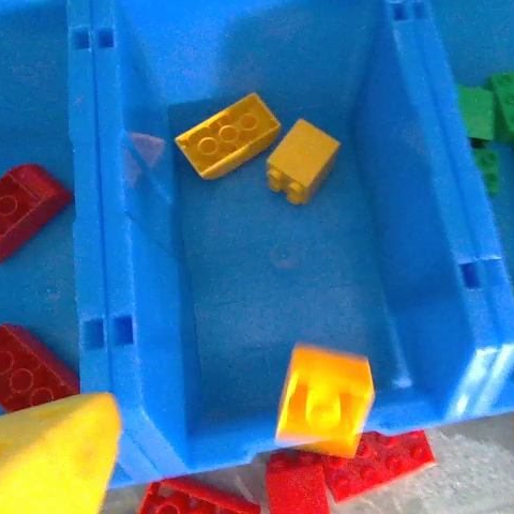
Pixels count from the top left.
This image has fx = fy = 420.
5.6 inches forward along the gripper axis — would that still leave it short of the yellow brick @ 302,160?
yes

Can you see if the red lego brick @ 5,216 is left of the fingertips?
yes

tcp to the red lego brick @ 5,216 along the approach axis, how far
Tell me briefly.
7 inches ahead.

